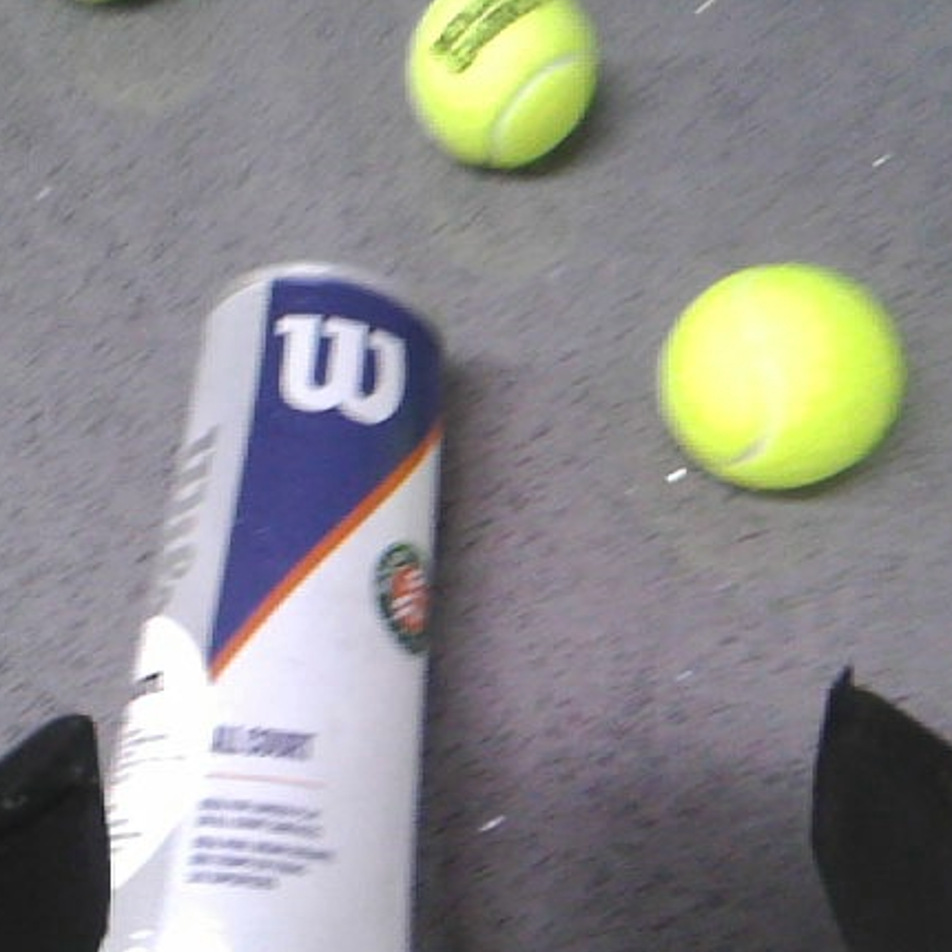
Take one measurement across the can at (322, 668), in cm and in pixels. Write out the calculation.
True span ≈ 7.0 cm
Edge pixels: (140, 642), (422, 683)
Span in the image = √((422 - 140)² + (683 - 642)²) = 285 px
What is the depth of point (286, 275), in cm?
30.8
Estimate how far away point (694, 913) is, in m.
0.288
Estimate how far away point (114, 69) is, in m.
0.463
